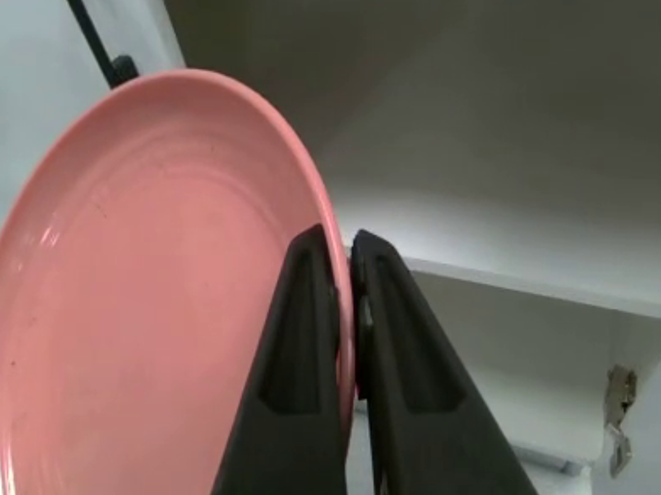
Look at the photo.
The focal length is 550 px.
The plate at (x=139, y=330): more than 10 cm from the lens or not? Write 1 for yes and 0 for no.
1
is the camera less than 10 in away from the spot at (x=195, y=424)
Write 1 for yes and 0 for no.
1
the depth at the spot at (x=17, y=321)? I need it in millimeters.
Roughly 182 mm.
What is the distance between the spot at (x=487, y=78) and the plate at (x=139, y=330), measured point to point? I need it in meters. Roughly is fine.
It comes to 0.55 m.
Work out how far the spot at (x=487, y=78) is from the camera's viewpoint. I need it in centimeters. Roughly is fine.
Around 62 cm.
